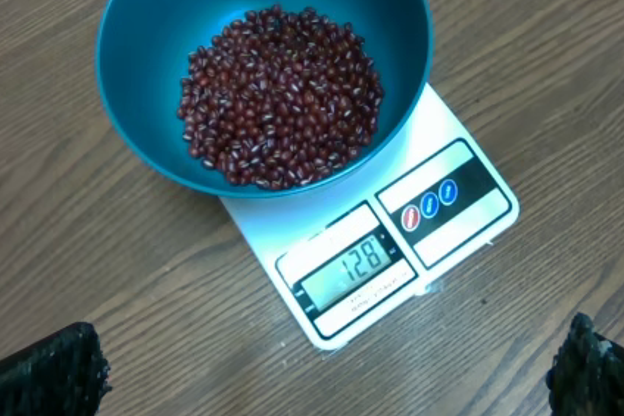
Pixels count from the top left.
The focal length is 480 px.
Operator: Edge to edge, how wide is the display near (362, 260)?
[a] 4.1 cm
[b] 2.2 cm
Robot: b
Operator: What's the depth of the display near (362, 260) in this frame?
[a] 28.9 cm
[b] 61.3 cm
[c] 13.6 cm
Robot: a
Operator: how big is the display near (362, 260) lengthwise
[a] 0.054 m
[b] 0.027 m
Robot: a
